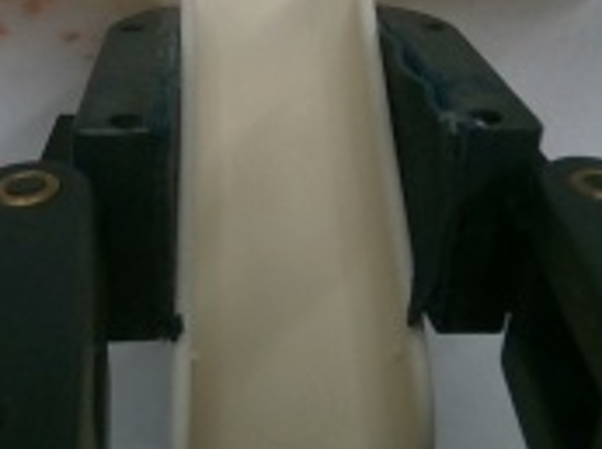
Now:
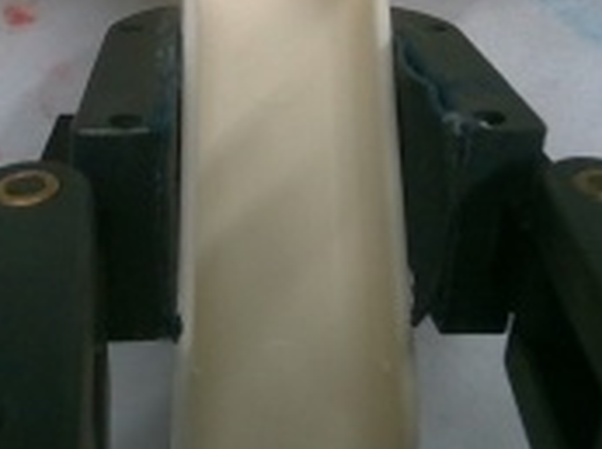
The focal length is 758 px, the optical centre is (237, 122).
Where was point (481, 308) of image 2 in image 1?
on the gripper
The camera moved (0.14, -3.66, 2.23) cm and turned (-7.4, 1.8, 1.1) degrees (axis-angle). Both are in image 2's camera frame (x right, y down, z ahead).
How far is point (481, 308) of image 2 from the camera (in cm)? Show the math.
Match in image 1: it moves with the camera, so can't triangulate
Depth: about 7.8 cm
